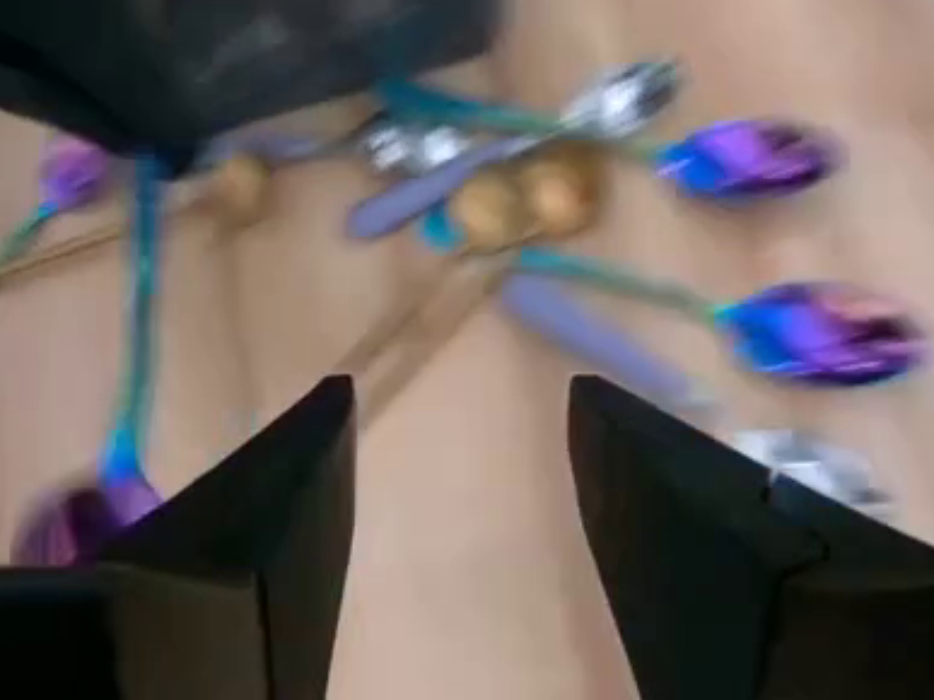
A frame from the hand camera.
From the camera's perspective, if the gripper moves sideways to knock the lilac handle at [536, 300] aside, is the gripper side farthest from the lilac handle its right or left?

Left.

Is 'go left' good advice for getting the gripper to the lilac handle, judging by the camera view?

No.

